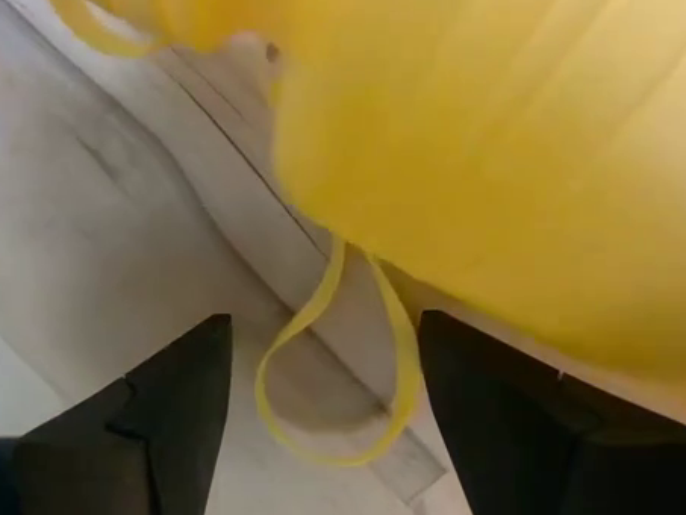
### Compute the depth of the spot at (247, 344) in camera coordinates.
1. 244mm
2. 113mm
2

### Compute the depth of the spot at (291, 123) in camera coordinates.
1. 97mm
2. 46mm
1

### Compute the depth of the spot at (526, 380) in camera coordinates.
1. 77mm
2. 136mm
1

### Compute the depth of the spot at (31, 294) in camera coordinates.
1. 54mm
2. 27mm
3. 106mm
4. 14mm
3

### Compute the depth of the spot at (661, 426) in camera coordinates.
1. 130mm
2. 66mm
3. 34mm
2

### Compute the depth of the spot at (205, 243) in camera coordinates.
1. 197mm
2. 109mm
2

